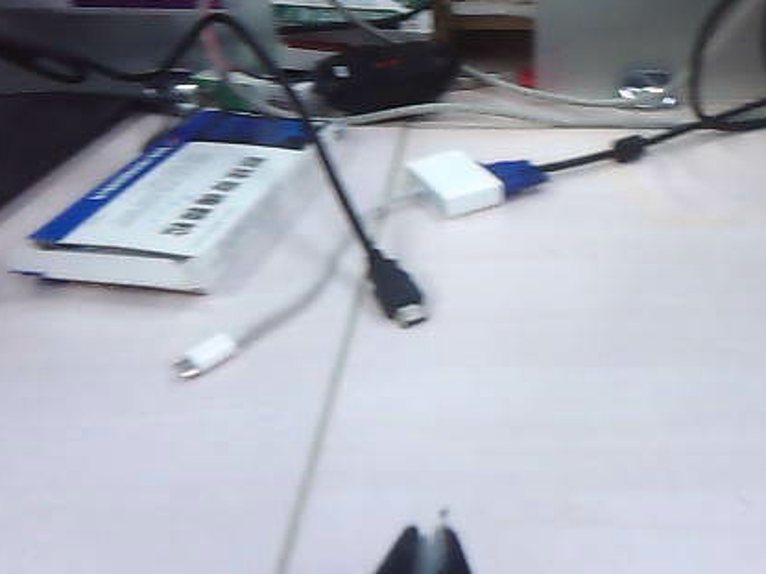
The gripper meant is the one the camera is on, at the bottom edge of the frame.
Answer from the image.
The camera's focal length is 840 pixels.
To reach the blue-and-white booklet at <172, 205>, the hand has to go left.
In the pointing direction, the distance still to close between the jaws and the blue-and-white booklet at <172, 205> is 0.341 metres.
